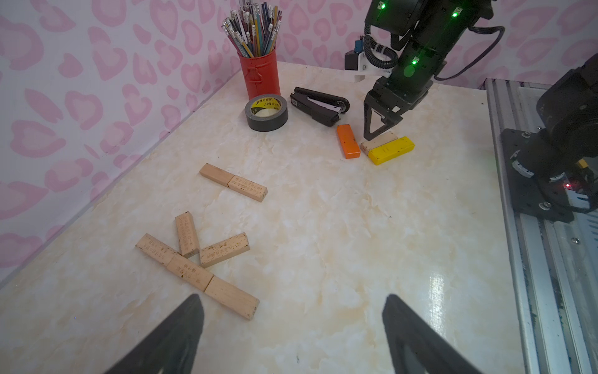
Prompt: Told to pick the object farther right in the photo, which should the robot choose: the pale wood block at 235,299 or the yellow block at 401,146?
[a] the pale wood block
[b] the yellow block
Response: [b] the yellow block

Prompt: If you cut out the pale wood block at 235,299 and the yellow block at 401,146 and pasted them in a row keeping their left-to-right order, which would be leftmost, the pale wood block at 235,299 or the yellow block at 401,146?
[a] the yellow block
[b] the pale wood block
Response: [b] the pale wood block

